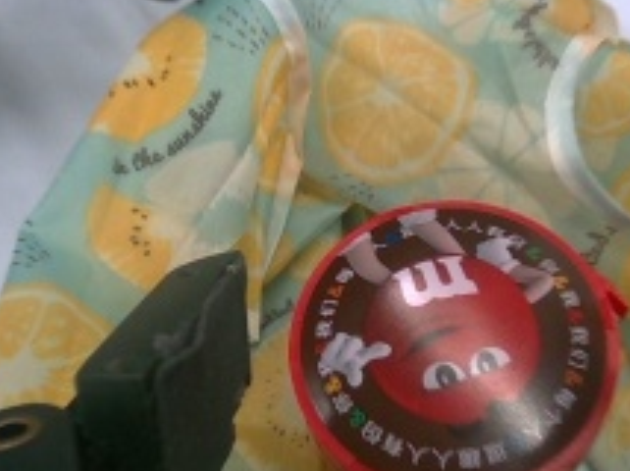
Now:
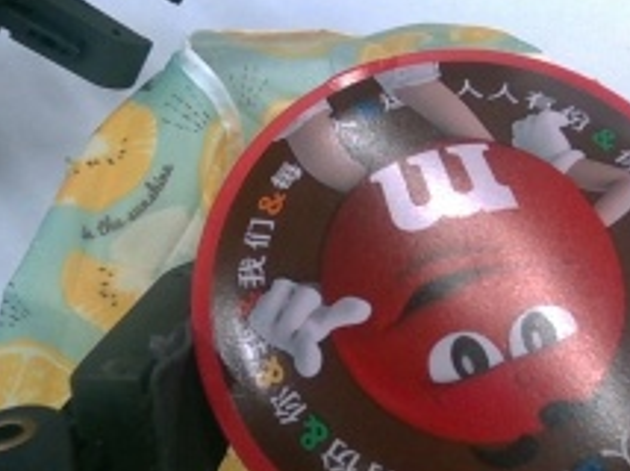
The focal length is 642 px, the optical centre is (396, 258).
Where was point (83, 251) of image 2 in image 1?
[115, 188]
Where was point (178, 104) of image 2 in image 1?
[233, 18]
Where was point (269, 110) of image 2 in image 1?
[342, 34]
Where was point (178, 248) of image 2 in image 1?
[223, 191]
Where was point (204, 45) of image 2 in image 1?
out of view
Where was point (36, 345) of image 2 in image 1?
[57, 291]
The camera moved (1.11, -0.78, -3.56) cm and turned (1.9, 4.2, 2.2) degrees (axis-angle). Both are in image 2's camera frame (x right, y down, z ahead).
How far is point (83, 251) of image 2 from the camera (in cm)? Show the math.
Same point in image 1: (115, 188)
Lens distortion: small
With the camera's turn undone = (115, 188) rotated by (-1.9, -4.2, -2.2) degrees = (56, 219)
Disparity in y = 219 - 251 = -32 px
Pixels from centre = 219 - 258 = -39 px
Depth = (focal length × move down - pixels from centre × move ahead) / disparity = (642 × (-0.78) - (-39) × (-3.56)) / (-32) = (-500.76 - 138.84) / (-32) = -639.6 / (-32) = 20.0 cm
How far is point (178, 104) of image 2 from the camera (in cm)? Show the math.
Same point in image 1: (233, 18)
Lens distortion: small
With the camera's turn undone = (233, 18) rotated by (-1.9, -4.2, -2.2) degrees = (175, 44)
Disparity in y = 44 - 104 = -60 px
Pixels from centre = 44 - 258 = -214 px
Depth = (focal length × move down - pixels from centre × move ahead) / disparity = (642 × (-0.78) - (-214) × (-3.56)) / (-60) = (-500.76 - 761.84) / (-60) = -1262.6 / (-60) = 21.0 cm
